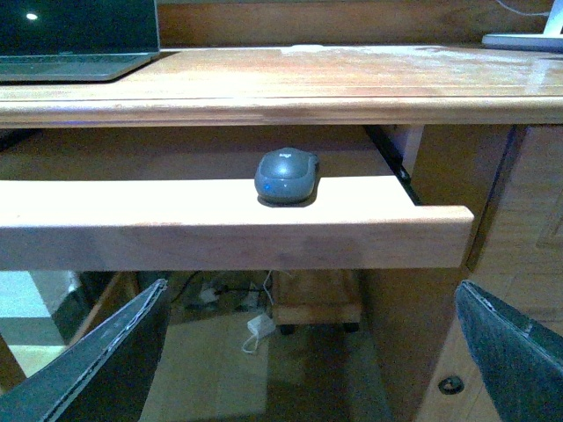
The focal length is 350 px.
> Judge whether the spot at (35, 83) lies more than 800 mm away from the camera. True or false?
False
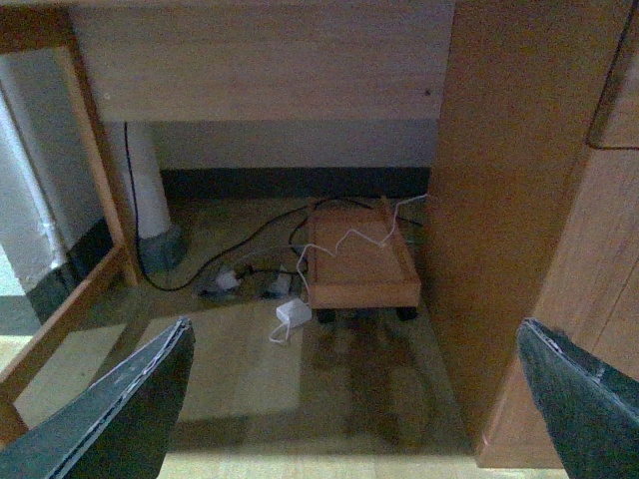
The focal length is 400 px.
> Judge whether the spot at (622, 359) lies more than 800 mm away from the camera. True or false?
False
